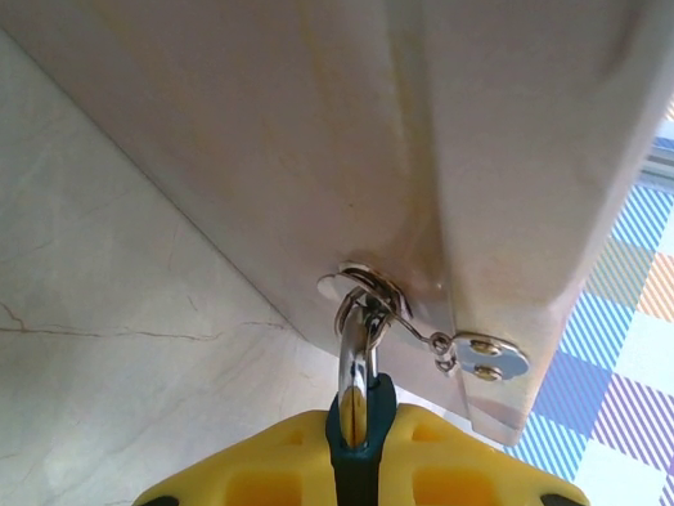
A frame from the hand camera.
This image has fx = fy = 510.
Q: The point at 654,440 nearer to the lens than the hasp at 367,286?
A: No.
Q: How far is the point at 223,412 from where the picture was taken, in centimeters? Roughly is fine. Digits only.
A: 17
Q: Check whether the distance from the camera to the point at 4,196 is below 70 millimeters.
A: No.
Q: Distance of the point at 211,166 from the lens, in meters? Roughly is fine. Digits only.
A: 0.09
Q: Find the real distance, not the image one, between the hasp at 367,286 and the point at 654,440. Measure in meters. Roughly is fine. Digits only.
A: 0.66
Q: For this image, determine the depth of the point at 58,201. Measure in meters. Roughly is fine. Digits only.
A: 0.09
